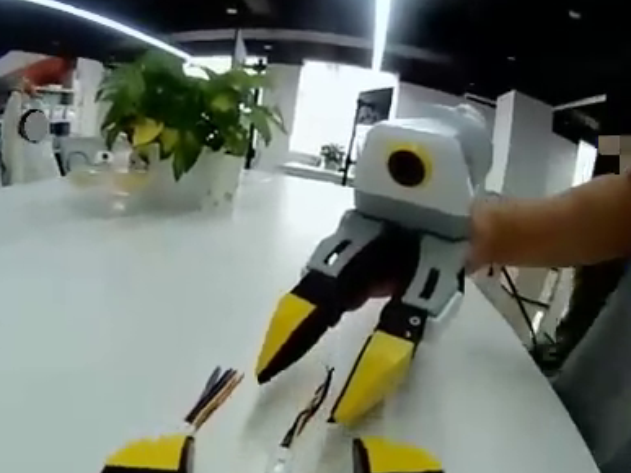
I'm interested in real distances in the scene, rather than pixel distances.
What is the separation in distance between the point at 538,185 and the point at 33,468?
223.40 inches

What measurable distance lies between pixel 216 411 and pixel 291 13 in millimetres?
5203

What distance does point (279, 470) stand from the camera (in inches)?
5.31

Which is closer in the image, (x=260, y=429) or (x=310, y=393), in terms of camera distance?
(x=260, y=429)

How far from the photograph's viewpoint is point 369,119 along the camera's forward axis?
2.908m

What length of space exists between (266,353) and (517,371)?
24.9 centimetres

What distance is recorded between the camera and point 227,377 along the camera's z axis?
194 mm

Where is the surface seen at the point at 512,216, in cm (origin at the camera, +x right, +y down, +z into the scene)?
(17.0, -2.2, 26.2)

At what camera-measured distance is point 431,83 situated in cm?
526.8

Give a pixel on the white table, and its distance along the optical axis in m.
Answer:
[5, 313], 0.188 m

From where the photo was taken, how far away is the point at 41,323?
0.194 meters

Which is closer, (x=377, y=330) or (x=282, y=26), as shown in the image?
(x=377, y=330)

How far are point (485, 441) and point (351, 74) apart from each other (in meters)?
5.913

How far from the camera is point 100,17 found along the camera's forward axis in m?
3.414

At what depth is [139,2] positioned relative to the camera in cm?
360.5

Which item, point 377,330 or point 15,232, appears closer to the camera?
point 377,330

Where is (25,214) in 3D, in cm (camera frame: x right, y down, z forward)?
(-52.3, -6.0, 46.3)

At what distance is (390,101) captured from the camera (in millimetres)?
2718
